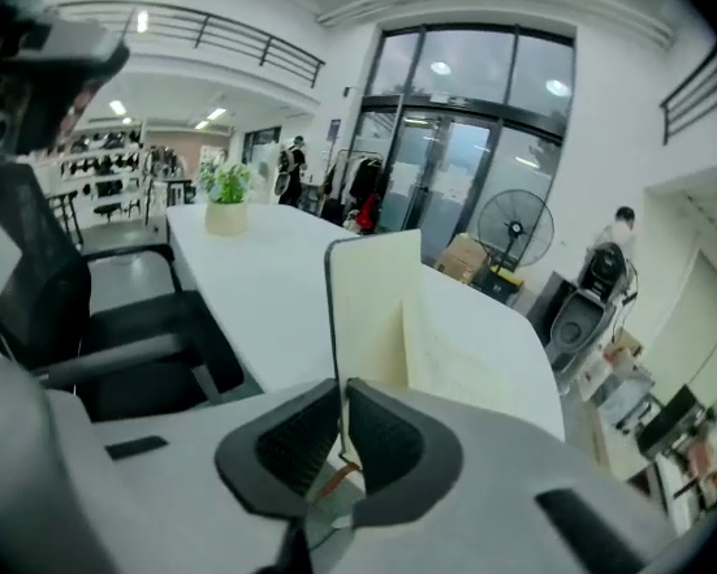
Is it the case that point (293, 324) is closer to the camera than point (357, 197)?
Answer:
yes
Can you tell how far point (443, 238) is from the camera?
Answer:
3.01 m
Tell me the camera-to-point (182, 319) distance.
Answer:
0.47 m
